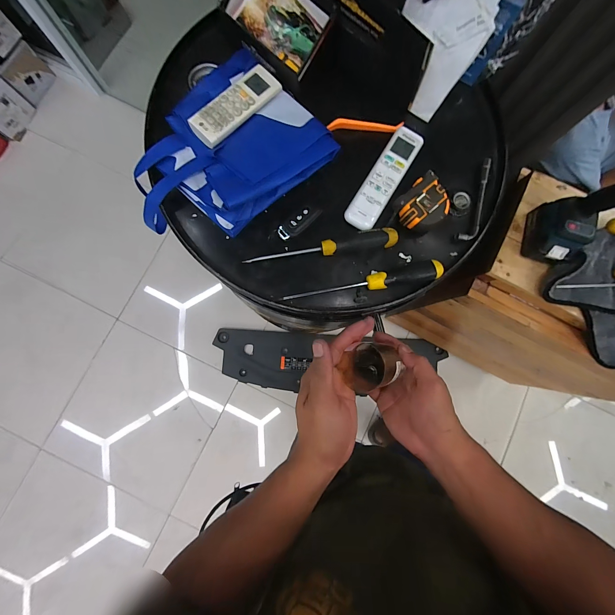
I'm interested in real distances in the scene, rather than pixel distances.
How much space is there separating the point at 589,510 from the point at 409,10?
1824mm

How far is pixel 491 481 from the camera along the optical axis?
28.6 centimetres

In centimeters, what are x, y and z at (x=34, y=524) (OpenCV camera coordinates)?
(-120.8, 96.0, 126.3)

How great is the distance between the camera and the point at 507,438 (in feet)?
4.22

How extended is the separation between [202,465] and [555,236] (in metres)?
1.41

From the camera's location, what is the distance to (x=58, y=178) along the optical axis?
1426 millimetres

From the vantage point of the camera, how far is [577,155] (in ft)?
2.85

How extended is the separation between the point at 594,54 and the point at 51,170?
6.515 ft

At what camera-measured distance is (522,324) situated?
2.110ft

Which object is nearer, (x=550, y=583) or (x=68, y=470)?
(x=550, y=583)

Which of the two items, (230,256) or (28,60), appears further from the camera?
(28,60)

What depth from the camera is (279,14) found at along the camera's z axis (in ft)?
1.47

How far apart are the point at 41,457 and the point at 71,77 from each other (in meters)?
1.85

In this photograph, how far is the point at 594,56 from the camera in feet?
1.57

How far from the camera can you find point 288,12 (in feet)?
1.44

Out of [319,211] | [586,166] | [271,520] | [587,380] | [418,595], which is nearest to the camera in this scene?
[418,595]

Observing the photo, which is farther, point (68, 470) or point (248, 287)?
point (68, 470)

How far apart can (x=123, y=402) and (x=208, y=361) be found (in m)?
0.47

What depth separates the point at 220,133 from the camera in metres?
0.43

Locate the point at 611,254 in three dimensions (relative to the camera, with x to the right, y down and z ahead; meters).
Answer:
(0.625, -0.108, 0.587)

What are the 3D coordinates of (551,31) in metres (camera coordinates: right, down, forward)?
(0.402, -0.454, 0.470)

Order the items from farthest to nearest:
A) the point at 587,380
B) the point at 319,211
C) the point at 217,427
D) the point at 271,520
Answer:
the point at 217,427
the point at 587,380
the point at 319,211
the point at 271,520

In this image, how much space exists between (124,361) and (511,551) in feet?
4.75
